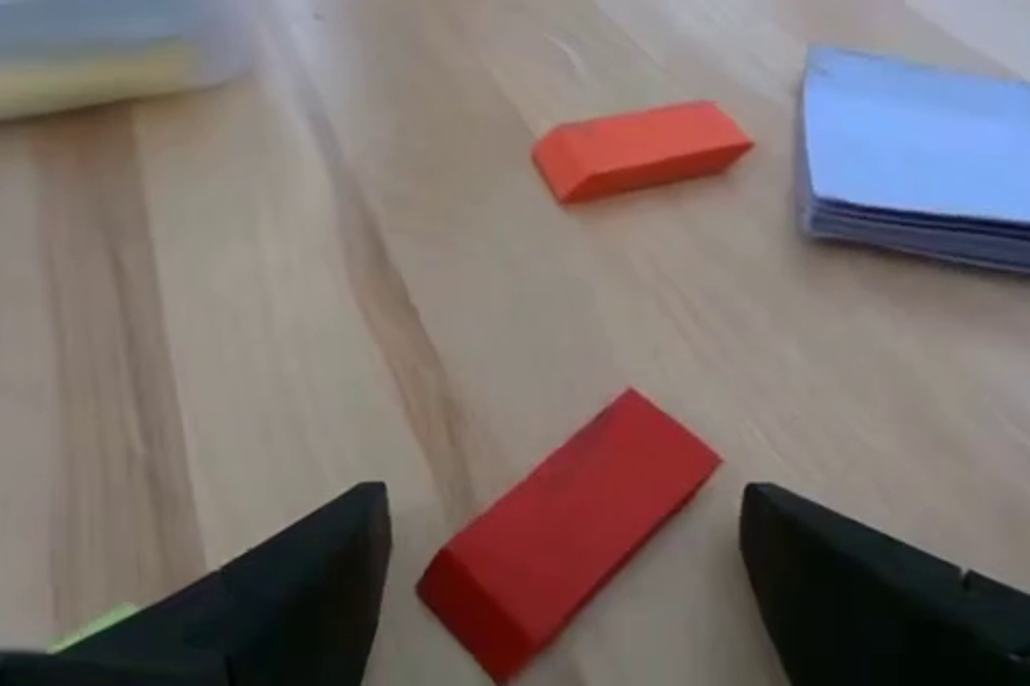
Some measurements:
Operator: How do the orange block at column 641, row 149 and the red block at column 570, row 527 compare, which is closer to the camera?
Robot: the red block
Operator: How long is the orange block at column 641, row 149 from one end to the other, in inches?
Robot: 2.0 inches
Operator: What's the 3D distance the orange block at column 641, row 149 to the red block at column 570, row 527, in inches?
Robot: 3.9 inches
